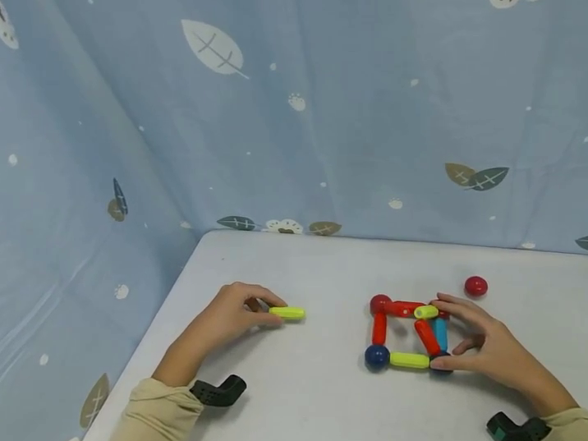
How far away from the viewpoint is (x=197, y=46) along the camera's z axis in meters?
0.472

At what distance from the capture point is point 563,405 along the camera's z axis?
1.287ft

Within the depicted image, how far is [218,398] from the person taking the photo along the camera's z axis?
47.1 cm

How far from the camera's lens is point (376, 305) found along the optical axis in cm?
55.8

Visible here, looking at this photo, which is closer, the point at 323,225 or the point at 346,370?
the point at 346,370

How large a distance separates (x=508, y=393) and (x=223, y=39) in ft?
1.976

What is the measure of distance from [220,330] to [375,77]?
388mm

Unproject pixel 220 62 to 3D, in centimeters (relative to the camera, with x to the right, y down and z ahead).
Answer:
(-9.1, -21.8, 48.0)

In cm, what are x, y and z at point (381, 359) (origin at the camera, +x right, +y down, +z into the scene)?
(11.6, 20.4, 50.4)

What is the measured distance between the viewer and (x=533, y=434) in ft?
1.318

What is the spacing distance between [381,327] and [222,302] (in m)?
0.220

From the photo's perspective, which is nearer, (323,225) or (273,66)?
(273,66)

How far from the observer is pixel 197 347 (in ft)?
1.577

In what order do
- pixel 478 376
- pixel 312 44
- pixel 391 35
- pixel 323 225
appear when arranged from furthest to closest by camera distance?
1. pixel 323 225
2. pixel 478 376
3. pixel 312 44
4. pixel 391 35

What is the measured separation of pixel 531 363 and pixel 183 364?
406 millimetres

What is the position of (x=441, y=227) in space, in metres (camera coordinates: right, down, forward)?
(0.248, 0.014, 0.612)

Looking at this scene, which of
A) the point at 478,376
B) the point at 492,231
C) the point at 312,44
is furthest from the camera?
the point at 492,231

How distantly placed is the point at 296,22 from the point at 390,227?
38.2 cm

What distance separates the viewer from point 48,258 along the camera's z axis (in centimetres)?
44.5

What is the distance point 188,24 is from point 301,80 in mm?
145

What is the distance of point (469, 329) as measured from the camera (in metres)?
0.529

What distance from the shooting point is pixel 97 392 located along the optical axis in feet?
1.743

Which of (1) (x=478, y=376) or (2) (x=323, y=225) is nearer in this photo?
(1) (x=478, y=376)
